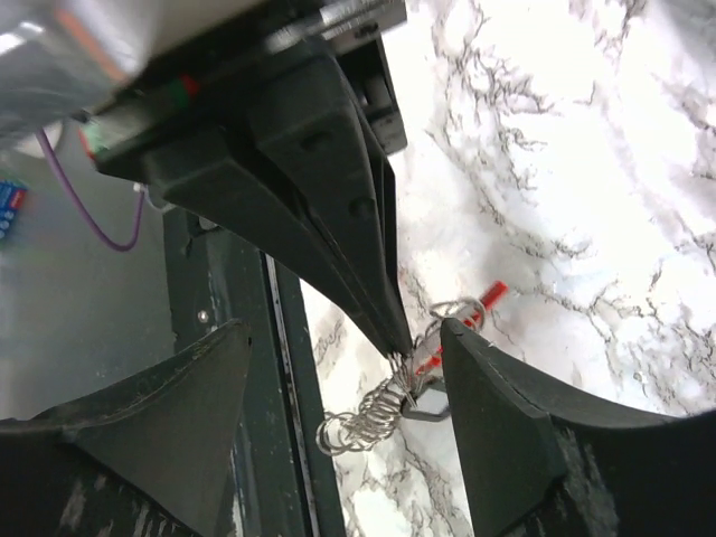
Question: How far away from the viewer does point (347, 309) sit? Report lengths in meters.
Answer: Looks like 0.157m.

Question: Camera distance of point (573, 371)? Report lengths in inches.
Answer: Maybe 10.4in.

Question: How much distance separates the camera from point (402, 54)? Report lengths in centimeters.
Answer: Its depth is about 36.9cm.

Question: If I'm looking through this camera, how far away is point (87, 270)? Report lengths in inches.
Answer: That's 21.5in.

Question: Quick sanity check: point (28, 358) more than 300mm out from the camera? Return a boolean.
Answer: True

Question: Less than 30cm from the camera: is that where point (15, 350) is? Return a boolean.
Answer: False

